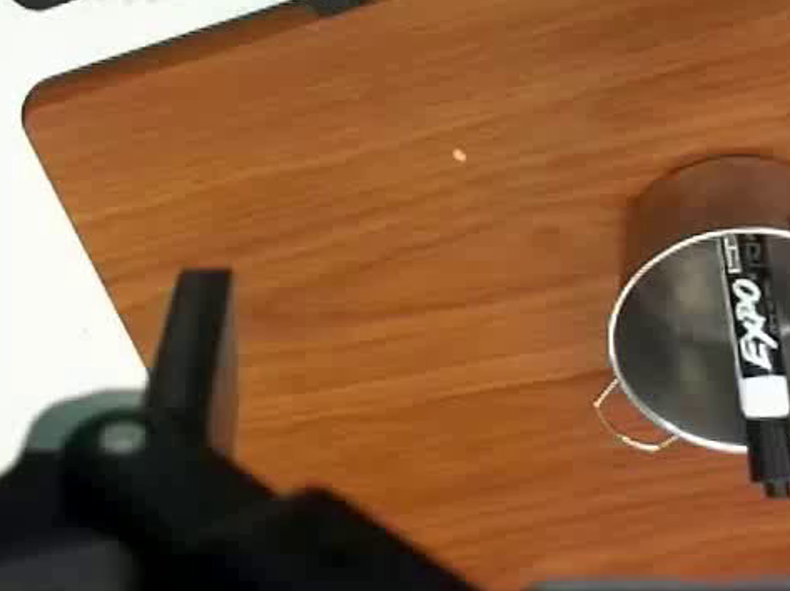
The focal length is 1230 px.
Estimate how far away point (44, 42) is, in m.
1.830
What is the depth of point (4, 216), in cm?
199.7
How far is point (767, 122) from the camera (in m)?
0.479
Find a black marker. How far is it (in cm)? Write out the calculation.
Location: (755, 328)
Opposite edges: (741, 234), (779, 496)
Apparent size = √((779 - 741)² + (496 - 234)²) = 265 px
Real size ≈ 9.4 cm
Depth = focal length × real size / apparent size = 1230 × 9.4 / 265 = 43.6 cm
